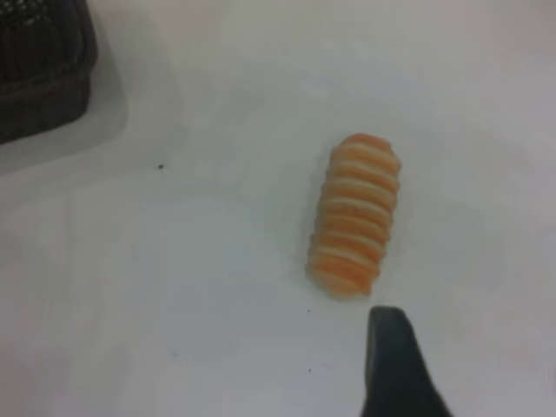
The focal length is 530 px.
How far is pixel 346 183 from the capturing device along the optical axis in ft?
1.443

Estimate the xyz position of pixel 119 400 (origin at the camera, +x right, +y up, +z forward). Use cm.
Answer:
(-11.5, -14.1, 40.0)

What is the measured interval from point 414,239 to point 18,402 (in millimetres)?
340

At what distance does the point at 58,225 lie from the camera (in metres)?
0.459

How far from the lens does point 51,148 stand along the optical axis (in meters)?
0.491

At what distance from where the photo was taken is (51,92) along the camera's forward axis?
1.440ft

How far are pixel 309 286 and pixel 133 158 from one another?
20.0cm

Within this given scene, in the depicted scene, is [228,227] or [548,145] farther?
[548,145]

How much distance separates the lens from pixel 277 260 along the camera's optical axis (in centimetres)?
44.9

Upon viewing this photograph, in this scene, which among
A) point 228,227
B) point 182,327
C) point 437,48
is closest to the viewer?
point 182,327

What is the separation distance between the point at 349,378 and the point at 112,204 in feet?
0.817

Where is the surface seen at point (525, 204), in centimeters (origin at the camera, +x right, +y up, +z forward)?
(22.4, 0.8, 47.5)

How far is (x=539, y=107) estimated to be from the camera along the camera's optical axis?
20.44 inches

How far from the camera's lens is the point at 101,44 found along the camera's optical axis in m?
0.543

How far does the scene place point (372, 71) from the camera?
53.5 cm

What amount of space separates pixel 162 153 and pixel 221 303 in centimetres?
15.5

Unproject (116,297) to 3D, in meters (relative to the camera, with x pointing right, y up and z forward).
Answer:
(-0.128, -0.069, 0.433)

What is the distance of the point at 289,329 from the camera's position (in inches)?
16.70

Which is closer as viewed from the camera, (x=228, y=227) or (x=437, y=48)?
(x=228, y=227)

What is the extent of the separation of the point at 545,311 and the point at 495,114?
19.4cm

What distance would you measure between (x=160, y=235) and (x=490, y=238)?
0.935ft

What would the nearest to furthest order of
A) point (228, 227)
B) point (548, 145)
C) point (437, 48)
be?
point (228, 227) < point (548, 145) < point (437, 48)

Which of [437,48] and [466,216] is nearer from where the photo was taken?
[466,216]
